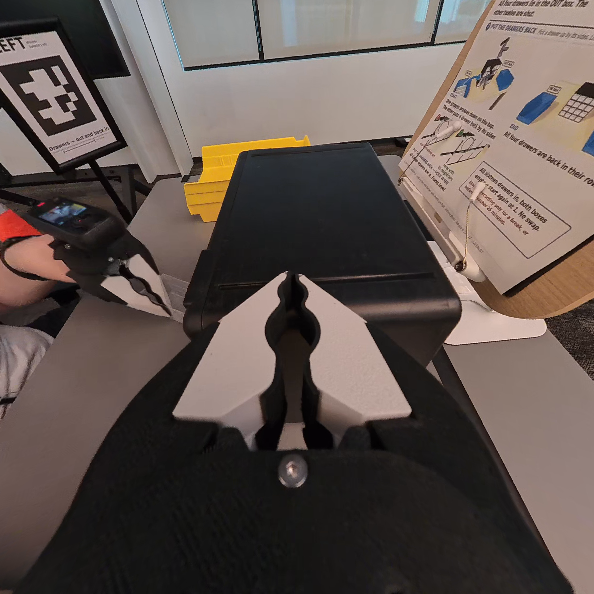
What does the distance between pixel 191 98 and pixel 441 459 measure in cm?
314.8

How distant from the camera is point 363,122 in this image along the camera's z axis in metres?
2.599

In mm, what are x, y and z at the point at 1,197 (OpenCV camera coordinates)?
(-2054, -693, 1730)

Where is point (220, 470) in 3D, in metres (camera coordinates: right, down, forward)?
(-0.015, 0.035, 0.050)

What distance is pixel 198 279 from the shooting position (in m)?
0.162

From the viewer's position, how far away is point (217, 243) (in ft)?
0.612

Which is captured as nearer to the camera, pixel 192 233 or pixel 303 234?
pixel 303 234

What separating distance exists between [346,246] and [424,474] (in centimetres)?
14.4

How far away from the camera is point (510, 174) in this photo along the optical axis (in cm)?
24.0

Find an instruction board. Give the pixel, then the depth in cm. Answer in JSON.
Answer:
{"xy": [501, 154], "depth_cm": 25.2}

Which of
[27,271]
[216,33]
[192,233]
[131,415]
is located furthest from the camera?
[216,33]

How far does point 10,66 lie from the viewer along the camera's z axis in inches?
24.32

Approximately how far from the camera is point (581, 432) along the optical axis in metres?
0.274

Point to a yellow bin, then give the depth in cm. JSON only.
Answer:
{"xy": [212, 189], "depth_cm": 53.4}

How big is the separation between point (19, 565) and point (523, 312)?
1.697 ft

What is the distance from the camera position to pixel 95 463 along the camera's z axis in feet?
0.181

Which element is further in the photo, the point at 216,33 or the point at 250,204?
the point at 216,33

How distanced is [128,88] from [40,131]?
2.001 metres

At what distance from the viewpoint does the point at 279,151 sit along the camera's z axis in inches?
11.72
